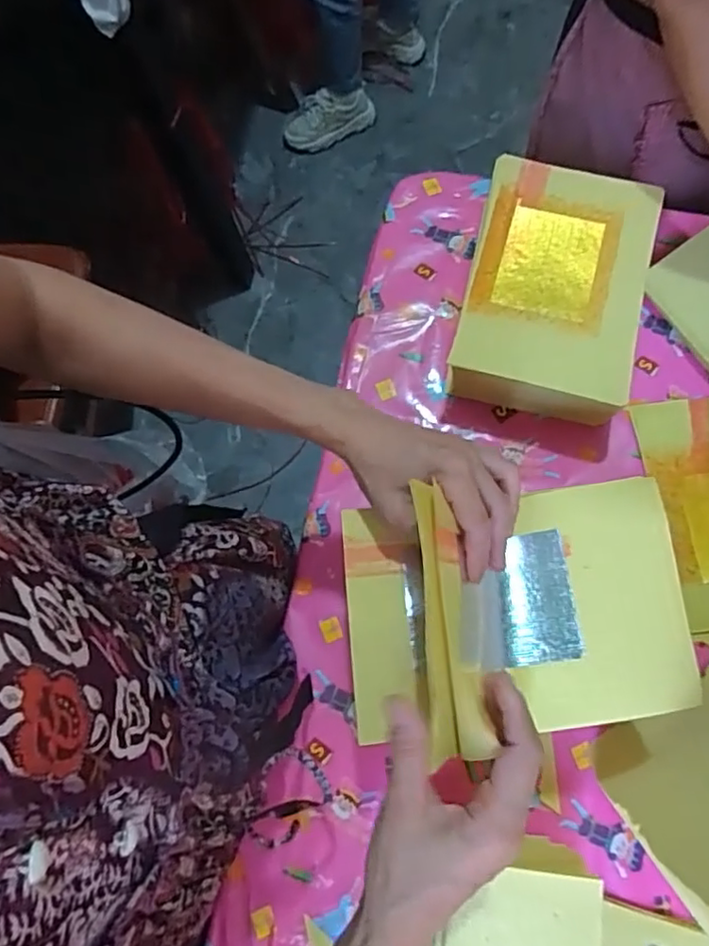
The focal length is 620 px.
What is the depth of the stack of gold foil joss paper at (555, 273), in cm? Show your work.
Opposite edges: (583, 171), (531, 413)
Actual size ≈ 24.9 cm
Apparent size = √((583 - 531)² + (413 - 171)²) = 248 px
Depth = focal length × actual size / apparent size = 620 × 24.9 / 248 = 62.2 cm
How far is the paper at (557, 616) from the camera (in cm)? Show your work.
Opposite edges: (436, 487), (490, 759)
Actual size ≈ 18.1 cm
Apparent size = √((490 - 436)² + (759 - 487)²) = 277 px
Depth = focal length × actual size / apparent size = 620 × 18.1 / 277 = 40.5 cm
